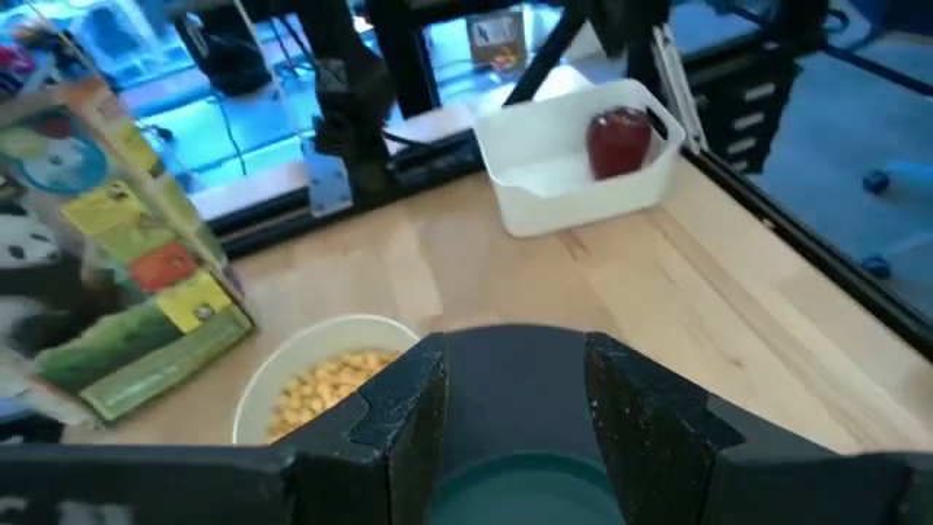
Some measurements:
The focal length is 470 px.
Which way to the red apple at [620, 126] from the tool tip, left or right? From what I can see, right.
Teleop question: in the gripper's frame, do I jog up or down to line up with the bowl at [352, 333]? Shift down.
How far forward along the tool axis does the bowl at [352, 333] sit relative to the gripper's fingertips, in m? The bowl at [352, 333] is 0.255m ahead.
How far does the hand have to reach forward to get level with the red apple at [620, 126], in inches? The red apple at [620, 126] is 16.1in ahead.
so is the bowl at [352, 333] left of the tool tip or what yes
